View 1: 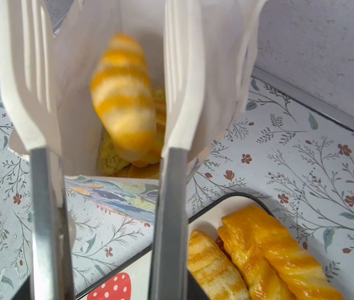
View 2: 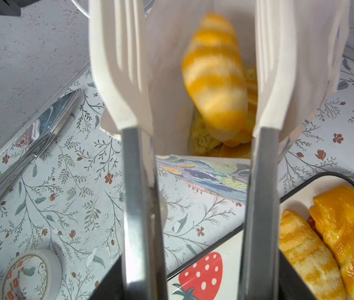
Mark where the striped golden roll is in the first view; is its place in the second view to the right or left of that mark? right
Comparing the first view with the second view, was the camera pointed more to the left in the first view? no
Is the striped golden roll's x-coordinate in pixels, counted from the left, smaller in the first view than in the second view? yes
